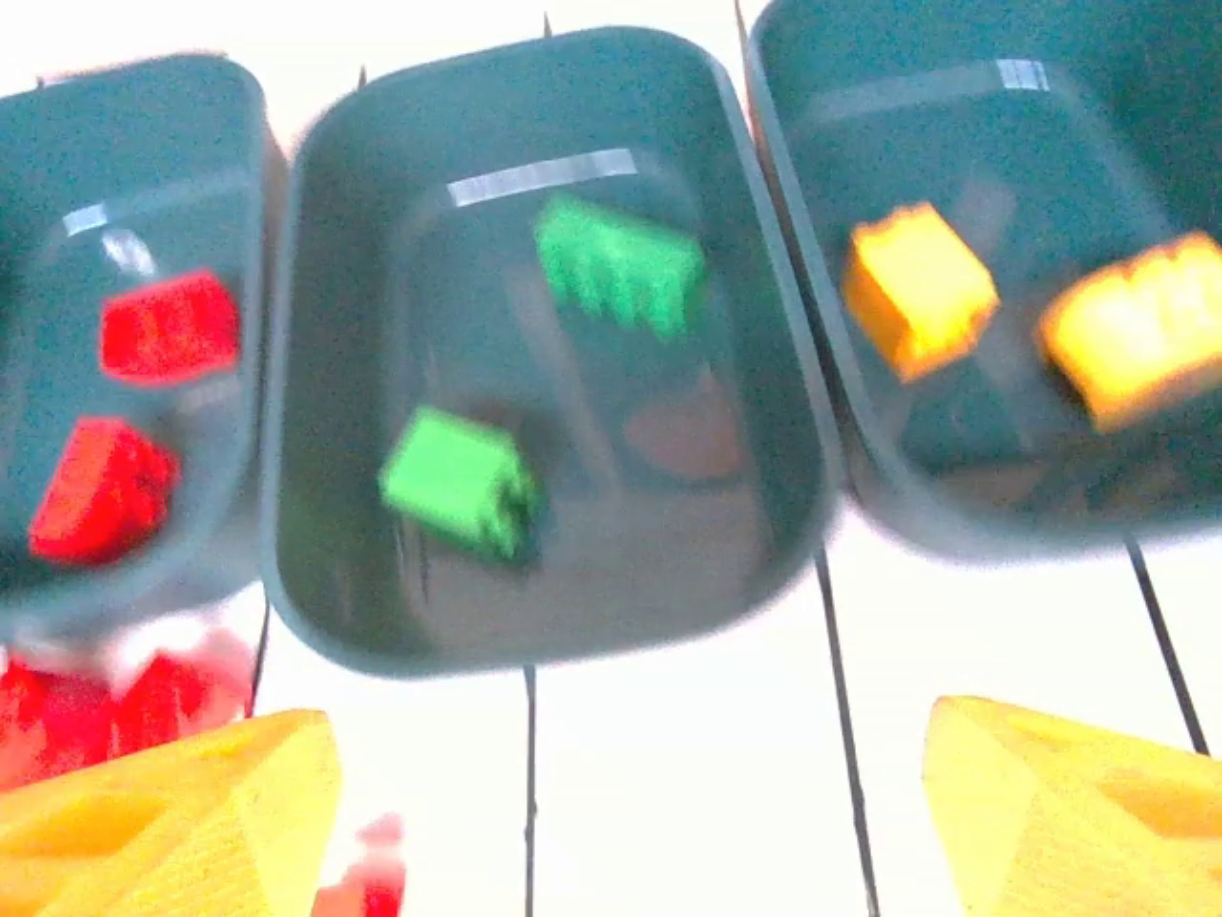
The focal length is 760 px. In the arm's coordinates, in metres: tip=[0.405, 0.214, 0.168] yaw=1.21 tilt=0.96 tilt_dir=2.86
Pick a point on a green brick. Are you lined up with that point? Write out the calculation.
Green brick: pixel (455, 472)
Spot straight below the gripper: (687, 816)
Offset right in the picture ≈ -0.068 m
Offset up in the picture ≈ 0.103 m
Picture right, in the arm's axes = (cos(yaw), sin(yaw)) = (cos(1.21), sin(1.21)) = (0.353, 0.936)
Picture up, in the arm's axes = (-sin(yaw), cos(yaw)) = (-0.936, 0.353)
Move = offset right * picture right + offset up * picture up = -0.068 * (0.353, 0.936) + 0.103 * (-0.936, 0.353) = (-0.120, -0.027) m
Goal = tip + move = (0.405, 0.214) + (-0.120, -0.027) = (0.285, 0.187) m
Distance to move = sqrt((-0.120)^2 + (-0.027)^2) = 0.123 m
Lined up (within 0.02 m)? 0.123 >= 0.02, so no
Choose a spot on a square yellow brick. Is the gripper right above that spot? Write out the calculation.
Square yellow brick: pixel (919, 291)
Spot straight below the gripper: (687, 816)
Offset right in the picture ≈ 0.091 m
Offset up in the picture ≈ 0.158 m
Picture right, in the arm's axes = (cos(yaw), sin(yaw)) = (cos(1.21), sin(1.21)) = (0.353, 0.936)
Picture up, in the arm's axes = (-sin(yaw), cos(yaw)) = (-0.936, 0.353)
Move = offset right * picture right + offset up * picture up = 0.091 * (0.353, 0.936) + 0.158 * (-0.936, 0.353) = (-0.116, 0.141) m
Goal = tip + move = (0.405, 0.214) + (-0.116, 0.141) = (0.289, 0.355) m
Distance to move = sqrt((-0.116)^2 + 0.141^2) = 0.183 m
Lined up (within 0.02 m)? 0.183 >= 0.02, so no
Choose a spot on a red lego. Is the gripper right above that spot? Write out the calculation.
Red lego: pixel (172, 333)
Spot straight below the gripper: (687, 816)
Offset right in the picture ≈ -0.195 m
Offset up in the picture ≈ 0.181 m
Picture right, in the arm's axes = (cos(yaw), sin(yaw)) = (cos(1.21), sin(1.21)) = (0.353, 0.936)
Picture up, in the arm's axes = (-sin(yaw), cos(yaw)) = (-0.936, 0.353)
Move = offset right * picture right + offset up * picture up = -0.195 * (0.353, 0.936) + 0.181 * (-0.936, 0.353) = (-0.238, -0.119) m
Goal = tip + move = (0.405, 0.214) + (-0.238, -0.119) = (0.167, 0.095) m
Distance to move = sqrt((-0.238)^2 + (-0.119)^2) = 0.266 m
Lined up (within 0.02 m)? 0.266 >= 0.02, so no
